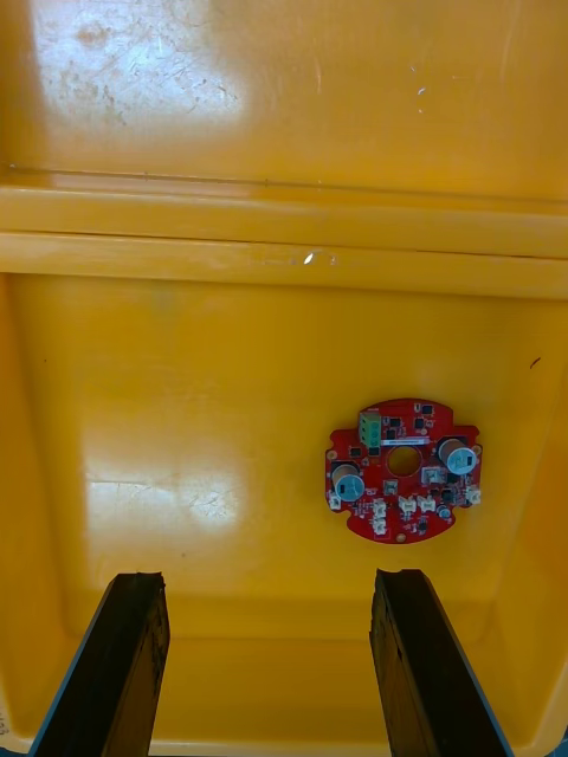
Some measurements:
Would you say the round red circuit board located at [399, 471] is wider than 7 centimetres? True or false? True
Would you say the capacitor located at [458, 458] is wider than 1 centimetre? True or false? True
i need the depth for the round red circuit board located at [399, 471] Roughly 27.3 centimetres
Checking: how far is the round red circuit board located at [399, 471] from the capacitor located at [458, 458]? Roughly 3.6 centimetres
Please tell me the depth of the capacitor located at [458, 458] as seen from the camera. Roughly 25.2 centimetres
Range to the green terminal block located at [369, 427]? Roughly 25.5 centimetres
